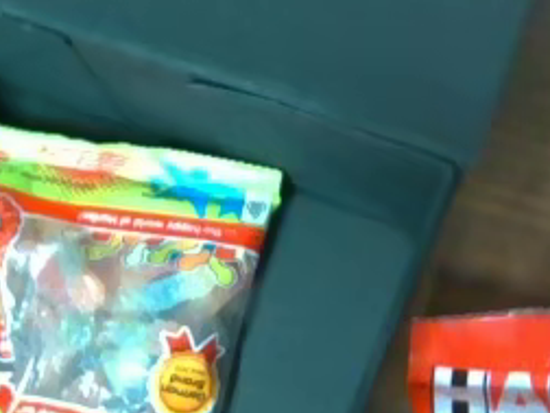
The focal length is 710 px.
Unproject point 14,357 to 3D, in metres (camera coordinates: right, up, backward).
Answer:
(-0.093, -0.054, -0.241)

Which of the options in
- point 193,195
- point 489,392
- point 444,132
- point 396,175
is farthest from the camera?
point 193,195

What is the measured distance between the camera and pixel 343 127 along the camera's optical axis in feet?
0.63

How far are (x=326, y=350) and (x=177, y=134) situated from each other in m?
0.09

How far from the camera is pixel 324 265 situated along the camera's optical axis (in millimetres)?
257

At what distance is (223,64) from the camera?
0.20 meters

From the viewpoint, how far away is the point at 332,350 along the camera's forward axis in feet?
0.82

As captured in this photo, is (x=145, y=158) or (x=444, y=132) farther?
(x=145, y=158)

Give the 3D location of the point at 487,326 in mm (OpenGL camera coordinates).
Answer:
(66, -38, -228)

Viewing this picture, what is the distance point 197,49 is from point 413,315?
0.393 feet

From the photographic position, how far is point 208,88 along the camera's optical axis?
200mm

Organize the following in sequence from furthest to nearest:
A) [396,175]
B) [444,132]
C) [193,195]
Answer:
[193,195]
[396,175]
[444,132]

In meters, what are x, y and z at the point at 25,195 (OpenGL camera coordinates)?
(-0.093, 0.004, -0.256)

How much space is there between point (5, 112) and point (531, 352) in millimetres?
218

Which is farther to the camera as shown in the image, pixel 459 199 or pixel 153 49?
pixel 459 199

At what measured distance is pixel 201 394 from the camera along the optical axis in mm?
236

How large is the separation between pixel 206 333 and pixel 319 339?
41 mm

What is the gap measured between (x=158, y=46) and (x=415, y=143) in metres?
0.08

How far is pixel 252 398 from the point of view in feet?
0.81

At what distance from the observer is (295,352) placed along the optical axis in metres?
0.25

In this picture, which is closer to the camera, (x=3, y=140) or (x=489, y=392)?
(x=489, y=392)

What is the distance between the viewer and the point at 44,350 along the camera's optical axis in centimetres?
23.9

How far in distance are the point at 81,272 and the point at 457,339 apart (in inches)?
5.01
